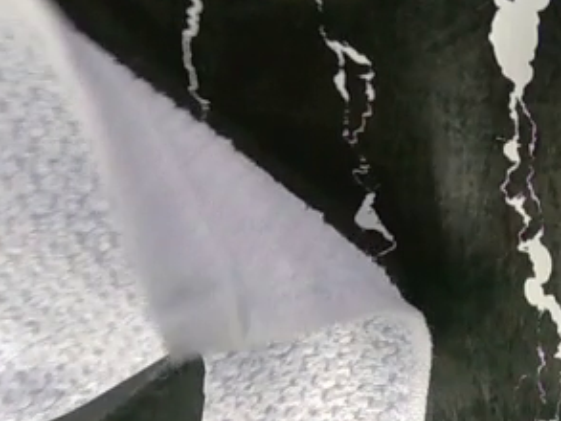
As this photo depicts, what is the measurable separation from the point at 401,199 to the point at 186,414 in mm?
65

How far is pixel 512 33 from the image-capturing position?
0.159m

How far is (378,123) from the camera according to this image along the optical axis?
163mm

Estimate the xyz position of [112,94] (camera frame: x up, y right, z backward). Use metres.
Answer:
(0.023, -0.033, -0.161)

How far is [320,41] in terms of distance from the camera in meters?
0.160

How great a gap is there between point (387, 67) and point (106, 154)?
0.200 feet

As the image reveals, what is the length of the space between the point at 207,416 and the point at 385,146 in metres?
0.073

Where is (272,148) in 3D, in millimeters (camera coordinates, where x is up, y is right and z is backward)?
(13, -1, -165)

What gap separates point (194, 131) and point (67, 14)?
33 mm

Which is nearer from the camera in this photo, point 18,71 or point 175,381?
point 175,381

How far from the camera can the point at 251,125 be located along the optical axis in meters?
0.164

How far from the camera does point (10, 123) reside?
162 millimetres

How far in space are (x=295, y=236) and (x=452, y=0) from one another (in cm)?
6.0

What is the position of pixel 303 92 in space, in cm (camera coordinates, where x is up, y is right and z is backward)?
(2.5, 0.5, -16.3)

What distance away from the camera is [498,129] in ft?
0.534

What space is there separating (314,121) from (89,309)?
0.209 ft

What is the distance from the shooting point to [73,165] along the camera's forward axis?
164 millimetres

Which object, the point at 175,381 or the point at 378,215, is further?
the point at 378,215

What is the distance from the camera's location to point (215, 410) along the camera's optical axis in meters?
0.173

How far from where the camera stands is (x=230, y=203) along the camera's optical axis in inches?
6.45
